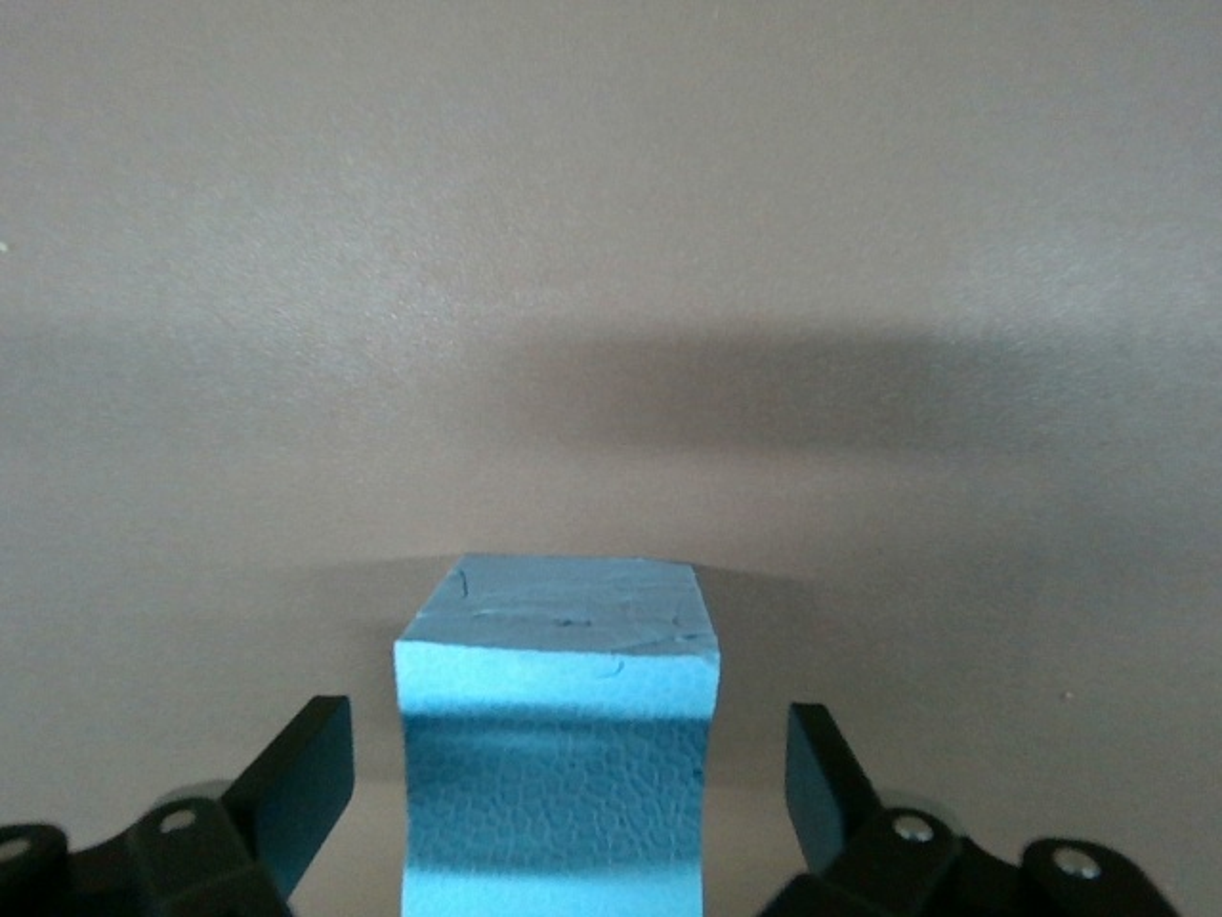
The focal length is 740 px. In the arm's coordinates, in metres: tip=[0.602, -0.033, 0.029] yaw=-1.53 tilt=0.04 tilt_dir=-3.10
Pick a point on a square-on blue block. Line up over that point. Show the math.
Square-on blue block: at (558, 677)
Going straight down, the gripper lands at: (570, 746)
Gap right in the picture ~ 0.001 m
Gap up in the picture ~ 0.030 m
Picture right, in the arm's axes = (cos(yaw), sin(yaw)) = (cos(-1.53), sin(-1.53)) = (0.041, -0.999)
Picture up, in the arm's axes = (-sin(yaw), cos(yaw)) = (0.999, 0.041)
Move = gap right * picture right + gap up * picture up = 0.001 * (0.041, -0.999) + 0.030 * (0.999, 0.041) = (0.030, 0.000) m
Goal = tip + move = (0.602, -0.033) + (0.030, 0.000) = (0.632, -0.033) m
Length of the move = sqrt(0.030**2 + 0.000**2) = 0.030 m
Lined up already (within 0.02 m)? 0.030 >= 0.02, so no
